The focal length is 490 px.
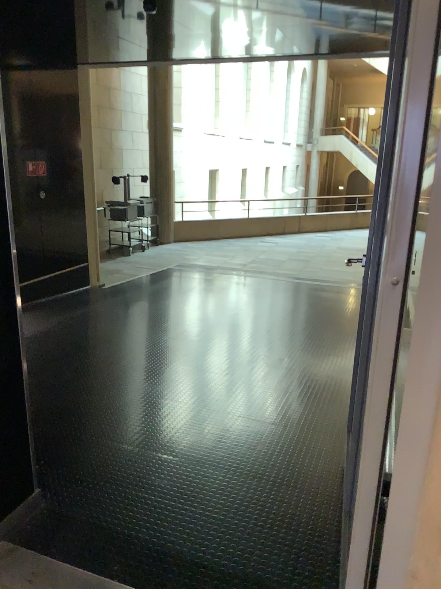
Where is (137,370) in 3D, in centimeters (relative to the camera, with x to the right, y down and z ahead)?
(-66, 61, 384)

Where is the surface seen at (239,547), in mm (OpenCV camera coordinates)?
(72, 1047, 2008)

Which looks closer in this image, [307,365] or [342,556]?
[342,556]

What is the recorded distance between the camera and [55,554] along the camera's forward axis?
1946mm

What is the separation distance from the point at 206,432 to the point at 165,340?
5.51 ft

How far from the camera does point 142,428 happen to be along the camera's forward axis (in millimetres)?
2947

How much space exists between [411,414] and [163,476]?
65.9 inches

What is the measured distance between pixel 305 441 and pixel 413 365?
1.92 m

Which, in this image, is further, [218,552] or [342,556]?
[218,552]

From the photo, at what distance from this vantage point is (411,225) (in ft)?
3.54

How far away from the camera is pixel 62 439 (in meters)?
2.72

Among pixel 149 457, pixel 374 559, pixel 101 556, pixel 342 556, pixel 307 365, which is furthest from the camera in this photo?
pixel 307 365

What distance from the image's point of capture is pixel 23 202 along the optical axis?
1.95 metres

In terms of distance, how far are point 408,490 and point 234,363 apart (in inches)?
115

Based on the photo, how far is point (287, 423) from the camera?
310cm

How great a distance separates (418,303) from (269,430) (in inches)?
83.4

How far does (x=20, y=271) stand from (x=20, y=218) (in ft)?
0.69

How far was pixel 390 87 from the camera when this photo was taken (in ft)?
5.49

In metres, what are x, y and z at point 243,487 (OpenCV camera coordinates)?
(0.11, 0.96, 2.41)

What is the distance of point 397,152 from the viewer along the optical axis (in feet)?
4.66

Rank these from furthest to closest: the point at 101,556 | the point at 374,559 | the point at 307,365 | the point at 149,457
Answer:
1. the point at 307,365
2. the point at 149,457
3. the point at 101,556
4. the point at 374,559

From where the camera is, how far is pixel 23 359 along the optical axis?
79.4 inches
